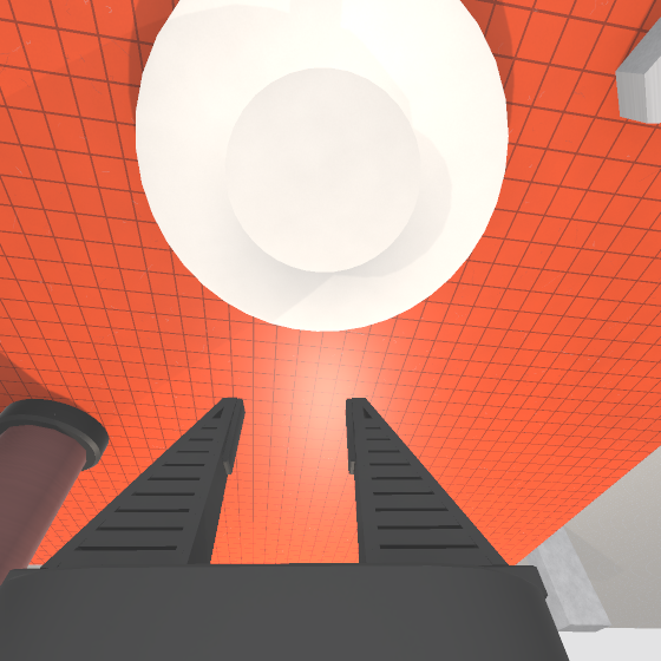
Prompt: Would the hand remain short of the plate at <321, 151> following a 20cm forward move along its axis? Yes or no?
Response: No.

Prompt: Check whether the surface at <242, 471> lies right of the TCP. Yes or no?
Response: No.

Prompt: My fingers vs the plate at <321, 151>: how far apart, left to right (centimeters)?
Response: right 0.9

